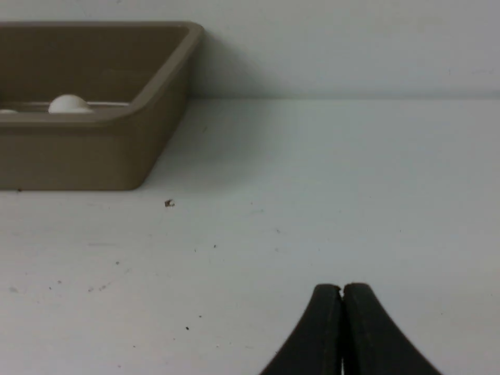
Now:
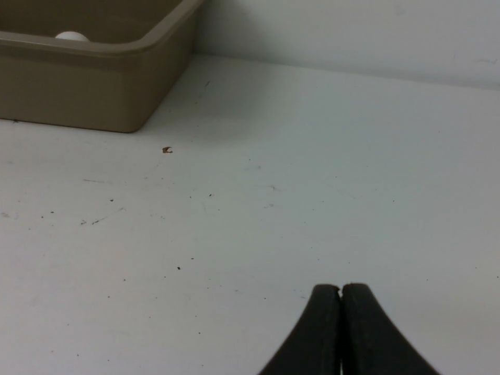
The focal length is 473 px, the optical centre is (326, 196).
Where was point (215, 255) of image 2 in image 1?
[222, 311]
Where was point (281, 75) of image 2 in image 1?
[278, 110]
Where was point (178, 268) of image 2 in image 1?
[186, 328]
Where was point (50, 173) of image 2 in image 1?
[56, 241]
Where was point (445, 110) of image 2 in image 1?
[446, 128]
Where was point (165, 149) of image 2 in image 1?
[167, 203]
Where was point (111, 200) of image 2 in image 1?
[117, 262]
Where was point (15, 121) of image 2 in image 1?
[20, 190]
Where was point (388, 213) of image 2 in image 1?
[395, 246]
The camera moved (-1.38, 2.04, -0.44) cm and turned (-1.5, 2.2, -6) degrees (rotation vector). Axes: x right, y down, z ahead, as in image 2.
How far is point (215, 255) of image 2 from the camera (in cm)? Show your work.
Same point in image 1: (222, 311)
Lens distortion: small
Without the rotation = (222, 311) rotated by (1.5, -2.2, 6) degrees = (193, 287)
Disparity in y = 287 - 255 = 32 px
Pixels from centre = 287 - 196 = 91 px
Depth = (focal length * move down - pixels from centre * move ahead) / disparity = (473 * 2.04 - 91 * (-0.44)) / 32 = (964.92 - (-40.04)) / 32 = 1004.96 / 32 = 31.4 cm
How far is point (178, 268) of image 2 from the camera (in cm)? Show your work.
Same point in image 1: (186, 328)
Lens distortion: small
Without the rotation = (186, 328) rotated by (1.5, -2.2, 6) degrees = (154, 300)
Disparity in y = 300 - 268 = 32 px
Pixels from centre = 300 - 196 = 104 px
Depth = (focal length * move down - pixels from centre * move ahead) / disparity = (473 * 2.04 - 104 * (-0.44)) / 32 = (964.92 - (-45.76)) / 32 = 1010.68 / 32 = 31.6 cm
